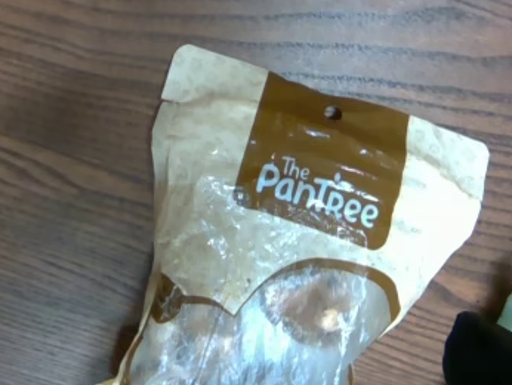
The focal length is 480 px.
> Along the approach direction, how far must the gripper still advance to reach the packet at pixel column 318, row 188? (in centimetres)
11.0
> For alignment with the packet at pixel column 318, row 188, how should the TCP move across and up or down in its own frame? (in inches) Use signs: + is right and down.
[1.9, 1.1]
